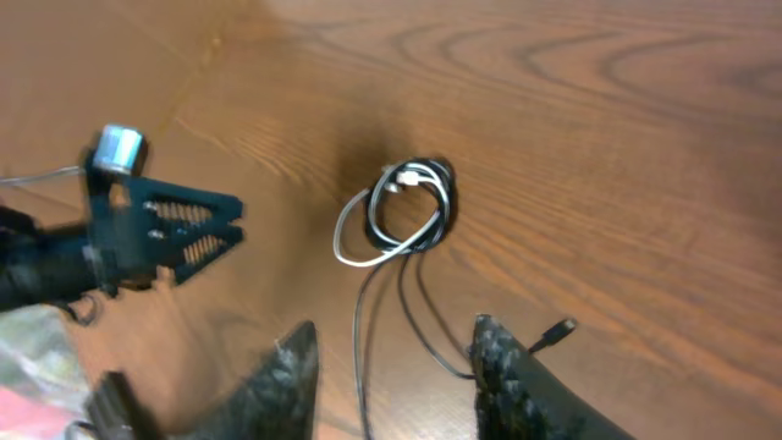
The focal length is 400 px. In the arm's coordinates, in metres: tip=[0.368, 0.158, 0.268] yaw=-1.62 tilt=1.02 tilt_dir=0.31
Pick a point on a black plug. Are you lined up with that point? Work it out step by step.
Black plug: at (563, 328)
Spot straight below the gripper: (563, 410)
Gap right in the picture ≈ 0.013 m
Gap up in the picture ≈ 0.062 m
Picture right, in the arm's axes = (cos(yaw), sin(yaw)) = (cos(-1.62), sin(-1.62)) = (-0.049, -0.999)
Picture up, in the arm's axes = (-sin(yaw), cos(yaw)) = (0.999, -0.049)
Move = gap right × picture right + gap up × picture up = 0.013 × (-0.049, -0.999) + 0.062 × (0.999, -0.049) = (0.061, -0.016) m
Goal = tip + move = (0.368, 0.158) + (0.061, -0.016) = (0.429, 0.142) m
Distance to move = √(0.061² + (-0.016)²) = 0.063 m
Lined up (within 0.02 m)? 0.063 ≥ 0.02, so no
